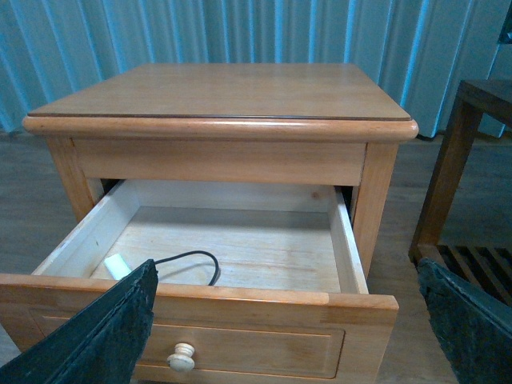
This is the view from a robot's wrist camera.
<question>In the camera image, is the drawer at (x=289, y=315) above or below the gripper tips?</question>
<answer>below</answer>
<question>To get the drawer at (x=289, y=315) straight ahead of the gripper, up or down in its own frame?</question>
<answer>down</answer>
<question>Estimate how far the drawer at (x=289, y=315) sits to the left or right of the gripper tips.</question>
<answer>right 1.9 centimeters</answer>
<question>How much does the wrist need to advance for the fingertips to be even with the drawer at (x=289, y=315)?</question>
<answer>approximately 10.6 centimeters</answer>
